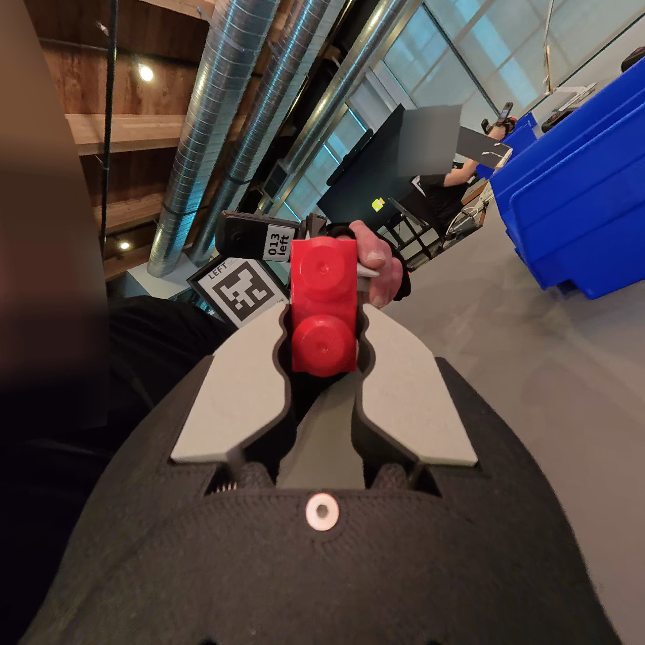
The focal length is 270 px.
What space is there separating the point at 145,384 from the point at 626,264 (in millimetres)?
469

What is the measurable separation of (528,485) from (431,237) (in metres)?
5.48

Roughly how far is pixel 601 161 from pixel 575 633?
22.2 centimetres

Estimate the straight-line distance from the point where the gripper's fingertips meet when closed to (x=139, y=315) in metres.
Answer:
0.38

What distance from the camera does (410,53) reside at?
153.21 inches

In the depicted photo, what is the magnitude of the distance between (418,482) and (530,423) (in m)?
0.14

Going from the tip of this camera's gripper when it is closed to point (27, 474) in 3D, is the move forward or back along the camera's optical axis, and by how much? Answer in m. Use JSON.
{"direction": "forward", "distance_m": 0.091}

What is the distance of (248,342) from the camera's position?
9.9 cm

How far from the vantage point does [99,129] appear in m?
2.52

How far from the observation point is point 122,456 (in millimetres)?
63

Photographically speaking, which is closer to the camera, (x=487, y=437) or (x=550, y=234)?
(x=487, y=437)

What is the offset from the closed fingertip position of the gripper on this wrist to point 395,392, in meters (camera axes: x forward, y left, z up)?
(-0.065, -0.021, -0.028)

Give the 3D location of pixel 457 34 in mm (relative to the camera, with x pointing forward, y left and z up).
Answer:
(3593, -1791, 3825)

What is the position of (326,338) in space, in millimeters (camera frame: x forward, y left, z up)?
(117, -2, -7)

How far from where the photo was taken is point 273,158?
480.6 cm

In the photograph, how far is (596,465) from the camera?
121 mm

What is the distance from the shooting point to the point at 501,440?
6.7 cm

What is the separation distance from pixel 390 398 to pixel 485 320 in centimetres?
25.5

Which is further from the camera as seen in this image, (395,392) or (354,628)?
(395,392)

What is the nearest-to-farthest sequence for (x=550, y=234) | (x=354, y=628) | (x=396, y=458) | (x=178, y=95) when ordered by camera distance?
1. (x=354, y=628)
2. (x=396, y=458)
3. (x=550, y=234)
4. (x=178, y=95)

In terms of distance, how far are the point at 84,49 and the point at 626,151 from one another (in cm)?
351.3

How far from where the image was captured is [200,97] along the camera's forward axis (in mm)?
2637

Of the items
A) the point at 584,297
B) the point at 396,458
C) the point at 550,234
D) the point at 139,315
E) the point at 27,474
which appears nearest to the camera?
the point at 396,458

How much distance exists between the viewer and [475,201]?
59.67 inches

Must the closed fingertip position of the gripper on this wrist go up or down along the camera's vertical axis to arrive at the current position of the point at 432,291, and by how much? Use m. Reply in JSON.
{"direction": "up", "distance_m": 0.049}

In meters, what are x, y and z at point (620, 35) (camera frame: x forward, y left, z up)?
(3.016, -3.323, 3.196)

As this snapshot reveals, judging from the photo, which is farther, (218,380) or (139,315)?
(139,315)
